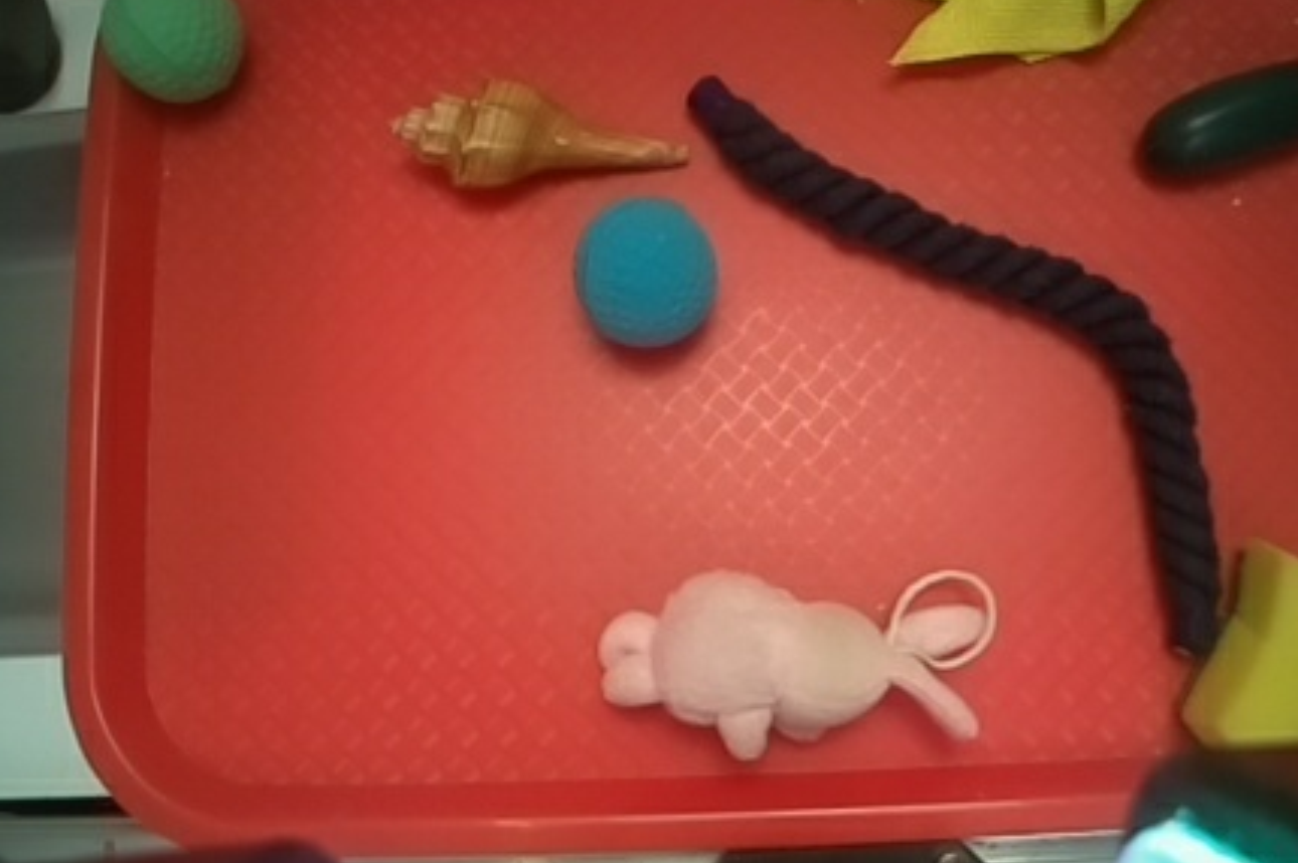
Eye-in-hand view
How far off is the red tray @ column 306, row 598 from the blue ball @ column 644, row 273? Measure in centimeters. Leave out the unit.
Answer:
13.8
How wide is the blue ball, for grasping purposes? Measure in centimeters. Leave out the unit.
Answer:
4.0
Depth to the conch shell, please. Measure in centimeters. Leave out the unit.
Answer:
28.5
